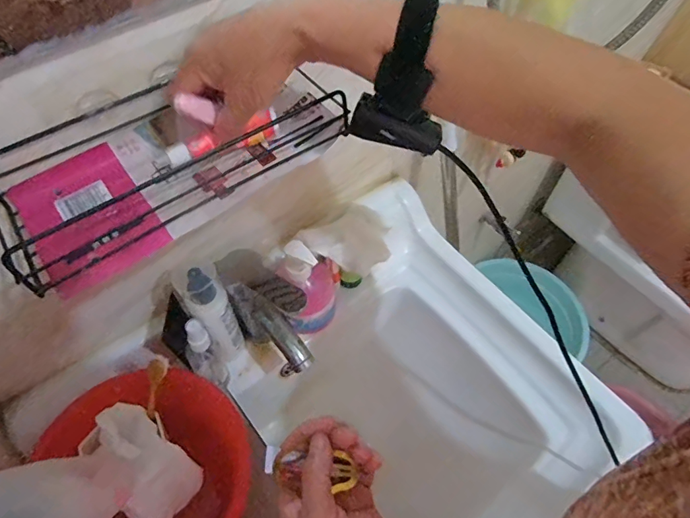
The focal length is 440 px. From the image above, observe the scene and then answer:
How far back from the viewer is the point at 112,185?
1.199 feet

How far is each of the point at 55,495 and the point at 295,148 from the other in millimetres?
324

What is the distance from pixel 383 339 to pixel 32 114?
1.705ft

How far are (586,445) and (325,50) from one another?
1.717ft

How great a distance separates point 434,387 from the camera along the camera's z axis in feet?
2.15

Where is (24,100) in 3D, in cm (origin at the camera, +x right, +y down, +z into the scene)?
(-22.6, -11.2, 30.3)

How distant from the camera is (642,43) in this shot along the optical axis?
3.705 ft

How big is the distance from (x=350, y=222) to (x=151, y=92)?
0.27m

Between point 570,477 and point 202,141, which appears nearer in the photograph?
point 202,141

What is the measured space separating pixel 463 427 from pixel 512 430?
2.68 inches

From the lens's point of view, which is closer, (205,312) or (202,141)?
(202,141)

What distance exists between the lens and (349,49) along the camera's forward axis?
0.28m

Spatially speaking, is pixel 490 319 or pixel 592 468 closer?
pixel 592 468

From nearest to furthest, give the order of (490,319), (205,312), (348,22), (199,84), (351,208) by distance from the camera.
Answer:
(348,22) → (199,84) → (205,312) → (351,208) → (490,319)

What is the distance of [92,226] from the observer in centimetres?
33.6

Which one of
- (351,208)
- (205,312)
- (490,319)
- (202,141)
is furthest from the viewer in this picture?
(490,319)

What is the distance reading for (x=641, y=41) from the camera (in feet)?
3.69

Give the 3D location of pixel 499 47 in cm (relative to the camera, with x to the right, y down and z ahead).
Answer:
(8.8, -12.1, 25.0)

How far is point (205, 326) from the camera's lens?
0.49m

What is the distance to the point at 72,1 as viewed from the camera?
612mm

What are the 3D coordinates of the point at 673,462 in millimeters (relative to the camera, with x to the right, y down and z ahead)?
(174, 108, 243)

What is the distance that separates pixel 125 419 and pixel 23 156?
25.1 cm

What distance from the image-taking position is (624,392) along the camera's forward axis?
1244mm
